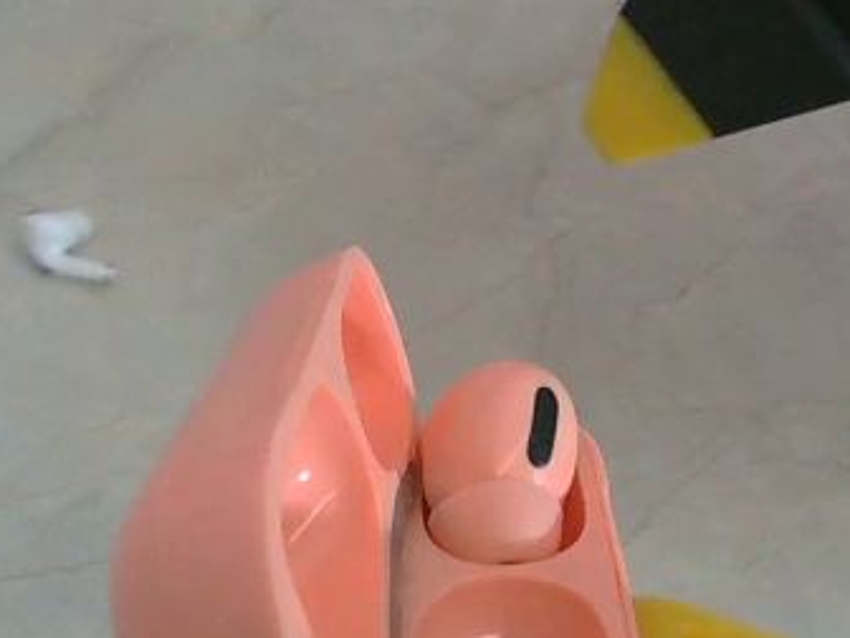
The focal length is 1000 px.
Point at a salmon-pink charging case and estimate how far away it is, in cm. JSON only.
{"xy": [297, 626], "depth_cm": 5.5}
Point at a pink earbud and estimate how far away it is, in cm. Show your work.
Location: (499, 436)
Edges: (421, 462), (575, 462)
Apparent size = 575 - 421 = 154 px
Physical size: about 1.4 cm
Distance from the camera = focal length * physical size / apparent size = 1000 * 1.4 / 154 = 9.1 cm
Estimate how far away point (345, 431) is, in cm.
7.9
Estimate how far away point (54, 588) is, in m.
0.25
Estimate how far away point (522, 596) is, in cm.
8.1
